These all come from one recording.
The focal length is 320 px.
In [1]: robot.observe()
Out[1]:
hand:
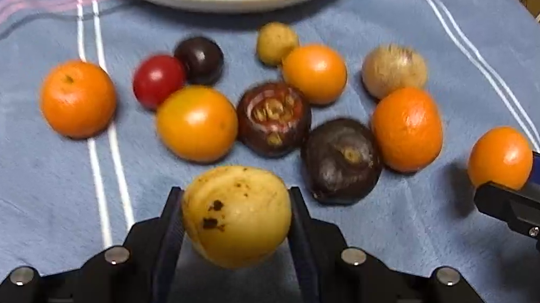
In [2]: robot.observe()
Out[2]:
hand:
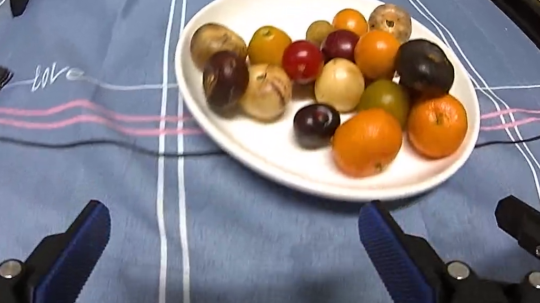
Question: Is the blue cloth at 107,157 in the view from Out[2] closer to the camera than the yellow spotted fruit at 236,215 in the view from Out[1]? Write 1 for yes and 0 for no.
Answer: 0

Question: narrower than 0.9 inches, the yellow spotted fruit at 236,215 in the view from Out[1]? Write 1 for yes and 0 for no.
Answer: 0

